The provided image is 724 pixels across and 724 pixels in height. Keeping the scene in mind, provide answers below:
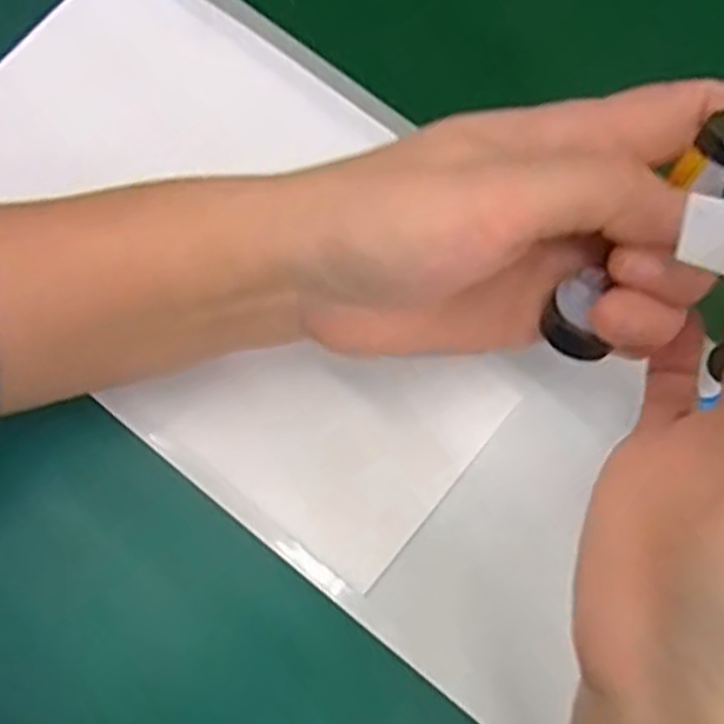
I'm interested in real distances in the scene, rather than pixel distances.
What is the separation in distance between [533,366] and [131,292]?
0.480 ft

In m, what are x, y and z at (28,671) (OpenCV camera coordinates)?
(-0.118, 0.109, 0.294)

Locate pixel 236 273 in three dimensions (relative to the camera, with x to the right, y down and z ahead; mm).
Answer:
(-35, -24, 242)

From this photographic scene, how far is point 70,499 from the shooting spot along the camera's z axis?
303 millimetres

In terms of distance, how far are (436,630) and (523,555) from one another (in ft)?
0.129

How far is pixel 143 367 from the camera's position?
0.267 meters

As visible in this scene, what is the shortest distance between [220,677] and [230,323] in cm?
13.3

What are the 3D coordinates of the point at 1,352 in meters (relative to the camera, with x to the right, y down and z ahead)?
(-0.106, -0.002, 0.249)

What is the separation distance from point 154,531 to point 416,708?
0.110 metres

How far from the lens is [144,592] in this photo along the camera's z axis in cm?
30.5

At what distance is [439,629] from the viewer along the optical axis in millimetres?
296

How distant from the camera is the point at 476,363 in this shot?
1.036 ft

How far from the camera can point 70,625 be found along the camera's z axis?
11.81 inches

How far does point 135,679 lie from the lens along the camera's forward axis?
11.74 inches

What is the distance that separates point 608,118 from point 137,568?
20.9cm

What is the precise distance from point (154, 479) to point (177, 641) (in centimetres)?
5.8

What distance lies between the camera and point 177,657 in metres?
0.302

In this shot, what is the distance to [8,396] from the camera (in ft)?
0.870
